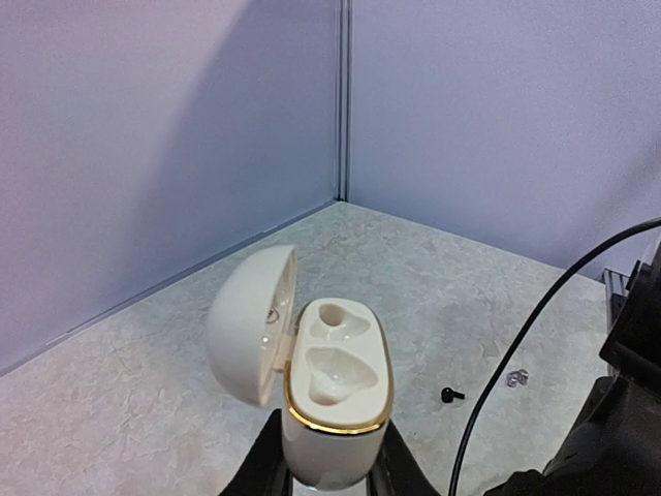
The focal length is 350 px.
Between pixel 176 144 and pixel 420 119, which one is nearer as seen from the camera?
pixel 176 144

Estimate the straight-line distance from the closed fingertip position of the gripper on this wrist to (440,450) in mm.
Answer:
308

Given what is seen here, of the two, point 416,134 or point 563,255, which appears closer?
point 563,255

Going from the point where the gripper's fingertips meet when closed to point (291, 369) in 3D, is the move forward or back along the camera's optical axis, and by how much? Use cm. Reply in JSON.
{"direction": "back", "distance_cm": 2.2}

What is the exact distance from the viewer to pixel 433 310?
1.769ft

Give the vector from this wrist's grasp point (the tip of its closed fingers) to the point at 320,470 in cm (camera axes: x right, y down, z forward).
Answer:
(-0.2, -0.6, -3.1)

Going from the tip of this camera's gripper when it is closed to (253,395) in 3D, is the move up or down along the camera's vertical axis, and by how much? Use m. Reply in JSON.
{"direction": "up", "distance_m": 0.019}

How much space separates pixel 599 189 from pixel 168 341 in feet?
2.815

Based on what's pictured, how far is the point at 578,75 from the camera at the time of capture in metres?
0.529

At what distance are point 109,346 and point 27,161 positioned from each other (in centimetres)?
30.1

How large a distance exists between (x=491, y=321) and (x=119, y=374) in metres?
0.557

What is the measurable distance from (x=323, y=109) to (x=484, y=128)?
1.318 feet

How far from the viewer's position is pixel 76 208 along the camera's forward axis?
0.451 meters

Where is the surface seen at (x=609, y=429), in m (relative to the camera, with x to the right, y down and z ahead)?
(0.115, 0.076, 0.097)

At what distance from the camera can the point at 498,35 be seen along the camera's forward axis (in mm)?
600

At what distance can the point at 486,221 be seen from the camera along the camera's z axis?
2.578 ft

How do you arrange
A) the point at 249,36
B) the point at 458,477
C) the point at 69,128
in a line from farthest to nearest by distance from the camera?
the point at 249,36 > the point at 69,128 > the point at 458,477

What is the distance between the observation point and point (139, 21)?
429 mm

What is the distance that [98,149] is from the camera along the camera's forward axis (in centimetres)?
45.5

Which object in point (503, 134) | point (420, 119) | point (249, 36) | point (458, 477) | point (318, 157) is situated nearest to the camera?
point (458, 477)

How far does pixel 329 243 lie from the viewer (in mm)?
737

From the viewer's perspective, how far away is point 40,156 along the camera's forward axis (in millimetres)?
381

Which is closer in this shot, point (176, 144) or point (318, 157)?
point (176, 144)

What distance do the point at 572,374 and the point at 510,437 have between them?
0.158m

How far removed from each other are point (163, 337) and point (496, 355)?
0.485 meters

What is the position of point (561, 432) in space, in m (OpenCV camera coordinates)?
(0.279, 0.226, 0.313)

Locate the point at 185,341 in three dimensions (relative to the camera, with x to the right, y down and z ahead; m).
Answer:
(-0.207, 0.143, 0.470)
